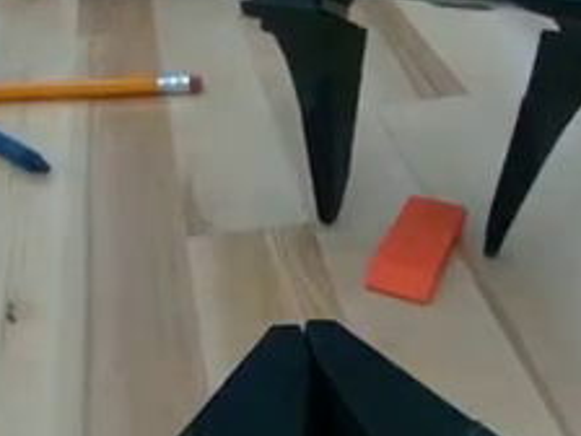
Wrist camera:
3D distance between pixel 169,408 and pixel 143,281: 57 mm.
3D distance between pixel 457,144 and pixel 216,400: 274 mm.
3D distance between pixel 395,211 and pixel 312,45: 67 mm.
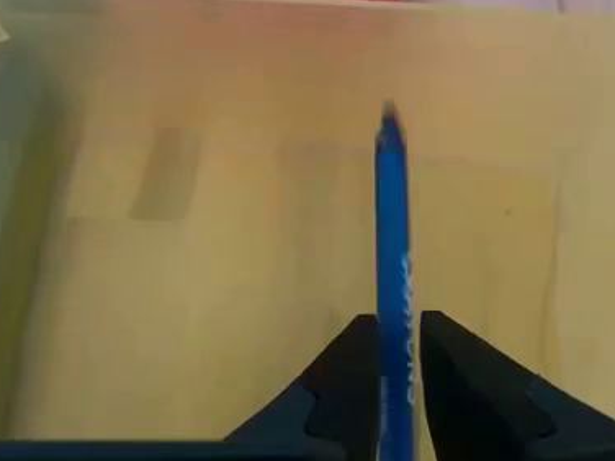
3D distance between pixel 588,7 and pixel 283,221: 138 mm.
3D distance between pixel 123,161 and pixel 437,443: 138 mm.
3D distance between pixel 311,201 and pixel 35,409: 106 mm.
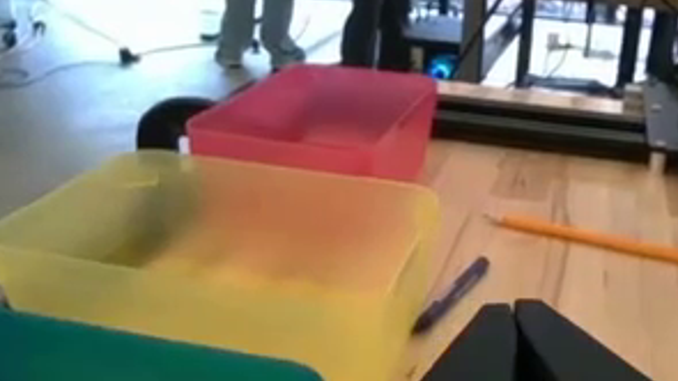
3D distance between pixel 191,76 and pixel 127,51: 478 mm.
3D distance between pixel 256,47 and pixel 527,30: 1402 mm.
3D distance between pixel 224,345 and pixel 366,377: 61 mm.
